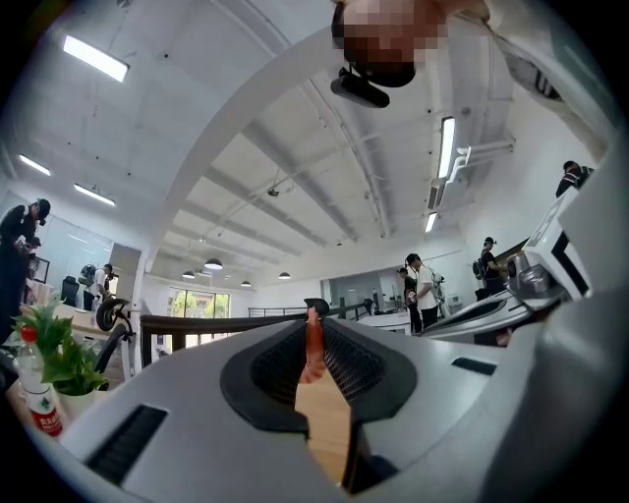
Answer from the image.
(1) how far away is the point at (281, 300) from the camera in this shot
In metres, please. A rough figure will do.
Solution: It's about 6.07 metres away.
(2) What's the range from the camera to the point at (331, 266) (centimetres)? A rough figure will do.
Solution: Depth: 616 centimetres.
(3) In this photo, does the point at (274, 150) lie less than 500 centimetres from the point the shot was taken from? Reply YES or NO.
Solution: YES
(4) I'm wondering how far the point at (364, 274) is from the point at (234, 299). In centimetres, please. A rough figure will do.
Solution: Roughly 583 centimetres in a straight line.
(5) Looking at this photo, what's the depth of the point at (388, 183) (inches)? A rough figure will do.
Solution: 121 inches.
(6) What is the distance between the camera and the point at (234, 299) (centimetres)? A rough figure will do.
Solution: 621 centimetres from the camera.
